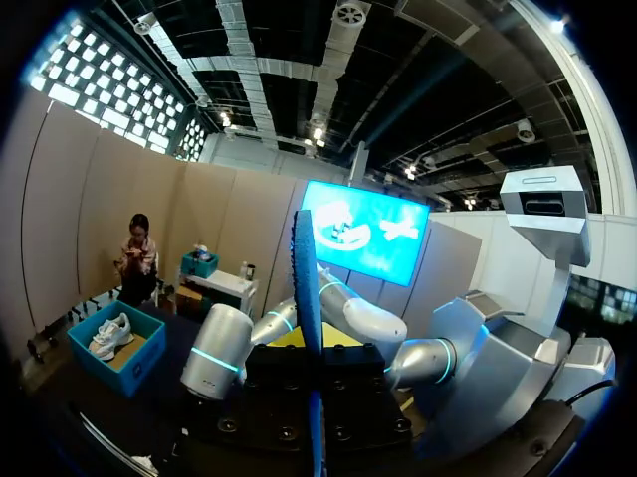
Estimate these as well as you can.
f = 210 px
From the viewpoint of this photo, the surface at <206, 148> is 6.87 meters away.
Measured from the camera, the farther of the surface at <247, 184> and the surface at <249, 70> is the surface at <249, 70>.
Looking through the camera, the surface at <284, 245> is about 2.24 meters away.
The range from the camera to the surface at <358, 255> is 1.66 meters.
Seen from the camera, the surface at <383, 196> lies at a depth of 1.56 meters.
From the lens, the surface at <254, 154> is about 7.21 meters away.
